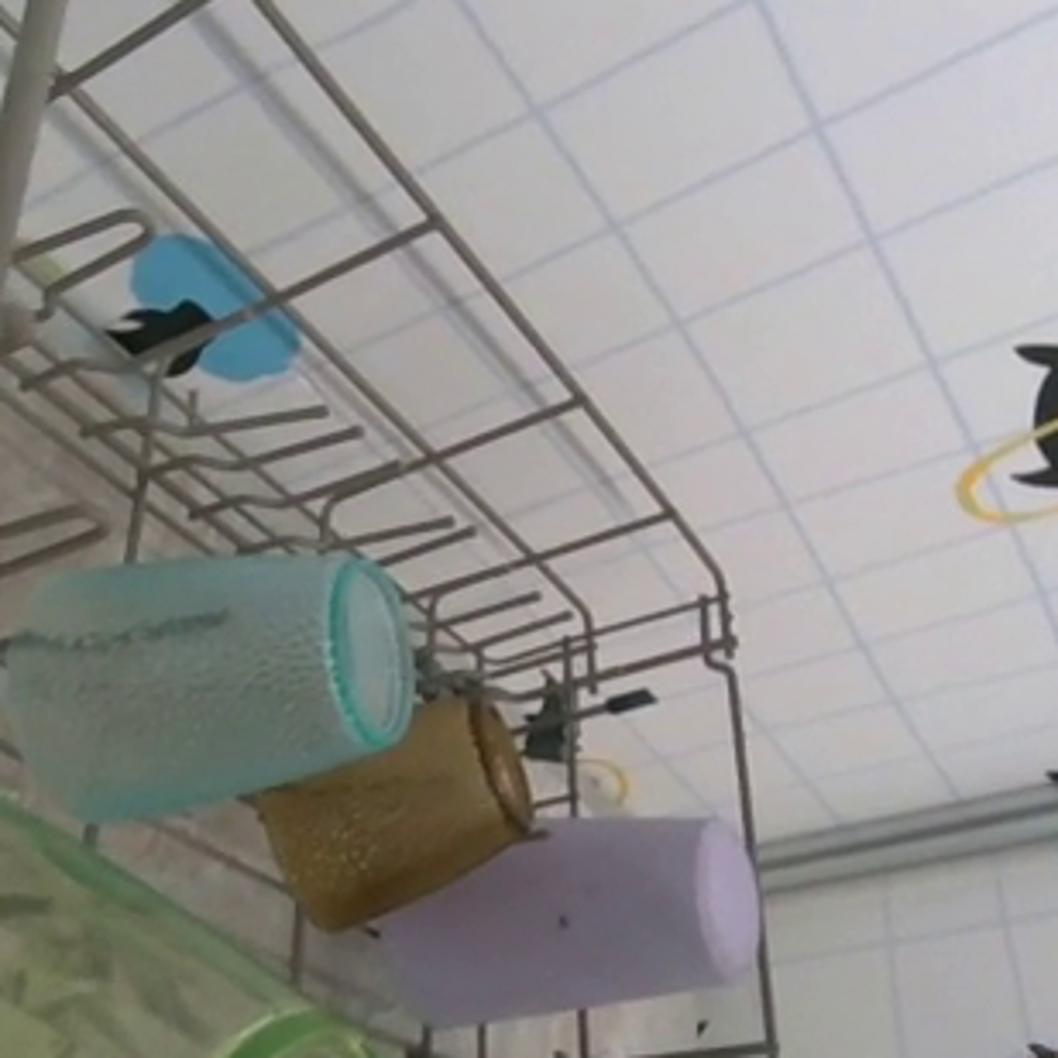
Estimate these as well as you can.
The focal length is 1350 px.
Q1. Is the width of the lavender tumbler seen at [599, 915] above 200mm? (yes/no)
A1. no

Q2. Okay, and how long is the lavender tumbler seen at [599, 915]? I need it in millimeters. No need to be exact.
A2. 143

Q3. Tell me the distance between the camera and the lavender tumbler seen at [599, 915]. I need it in millimeters. No need to be exact.
A3. 487

